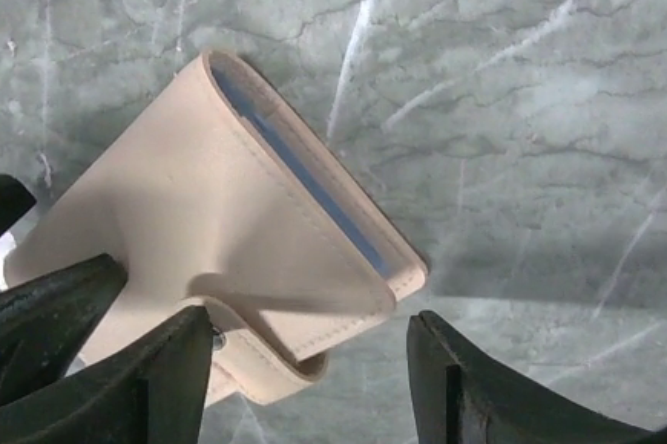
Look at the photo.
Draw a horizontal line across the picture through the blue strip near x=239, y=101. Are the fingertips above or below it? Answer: In the picture, the fingertips are below the blue strip near x=239, y=101.
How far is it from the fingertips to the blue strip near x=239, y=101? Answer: About 2.2 inches from the blue strip near x=239, y=101.
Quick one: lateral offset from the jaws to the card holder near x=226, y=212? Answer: 0.9 inches left.
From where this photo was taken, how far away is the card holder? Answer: Estimated at 5.5 inches.
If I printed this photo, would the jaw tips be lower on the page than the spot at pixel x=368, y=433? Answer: No.
